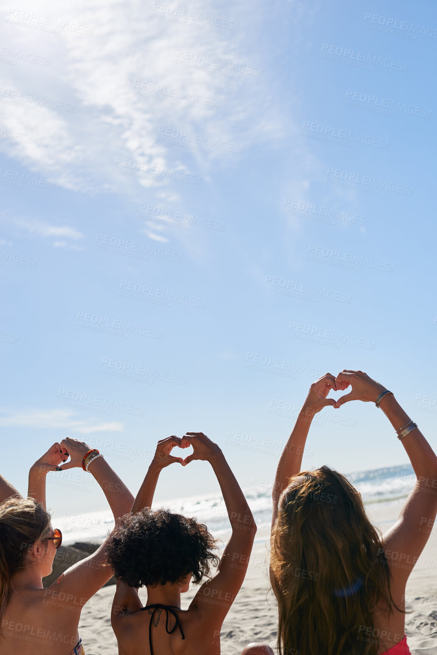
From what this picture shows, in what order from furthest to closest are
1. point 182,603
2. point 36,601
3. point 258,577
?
point 258,577 → point 182,603 → point 36,601

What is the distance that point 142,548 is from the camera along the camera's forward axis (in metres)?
1.96

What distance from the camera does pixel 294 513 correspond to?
185 centimetres

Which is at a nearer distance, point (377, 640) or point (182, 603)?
point (377, 640)

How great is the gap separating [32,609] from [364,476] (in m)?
41.9

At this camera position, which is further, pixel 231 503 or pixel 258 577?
pixel 258 577

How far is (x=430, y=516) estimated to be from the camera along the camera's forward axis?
6.12 feet

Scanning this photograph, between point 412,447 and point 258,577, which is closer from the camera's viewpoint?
point 412,447

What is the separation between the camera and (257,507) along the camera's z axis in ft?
90.8

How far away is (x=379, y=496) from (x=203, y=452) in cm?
2639

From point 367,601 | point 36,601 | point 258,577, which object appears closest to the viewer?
point 367,601

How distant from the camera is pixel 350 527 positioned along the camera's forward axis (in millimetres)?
1790

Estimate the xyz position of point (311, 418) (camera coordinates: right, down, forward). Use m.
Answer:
(0.47, 0.46, 2.48)

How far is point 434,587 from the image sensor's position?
6.80 m

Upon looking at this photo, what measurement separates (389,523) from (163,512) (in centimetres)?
1414

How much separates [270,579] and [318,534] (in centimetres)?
41

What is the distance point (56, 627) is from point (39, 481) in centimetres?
84

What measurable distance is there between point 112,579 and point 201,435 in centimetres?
799

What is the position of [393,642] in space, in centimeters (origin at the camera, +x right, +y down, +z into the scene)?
(65, 117, 181)

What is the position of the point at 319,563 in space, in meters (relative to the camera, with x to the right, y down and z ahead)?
(0.37, 0.86, 1.78)

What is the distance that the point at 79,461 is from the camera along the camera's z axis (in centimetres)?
271

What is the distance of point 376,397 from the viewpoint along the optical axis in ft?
7.25

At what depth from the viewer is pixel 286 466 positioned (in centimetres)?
238
